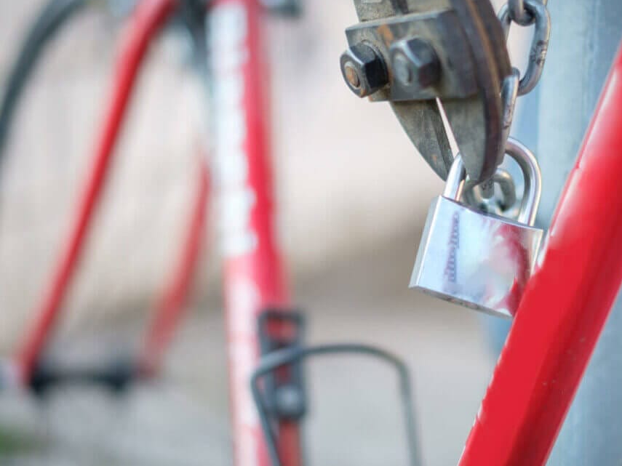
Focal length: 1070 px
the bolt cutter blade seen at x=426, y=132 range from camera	39.4 centimeters
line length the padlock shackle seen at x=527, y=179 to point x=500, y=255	3.5 centimeters
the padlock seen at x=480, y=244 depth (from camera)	37.9 centimeters
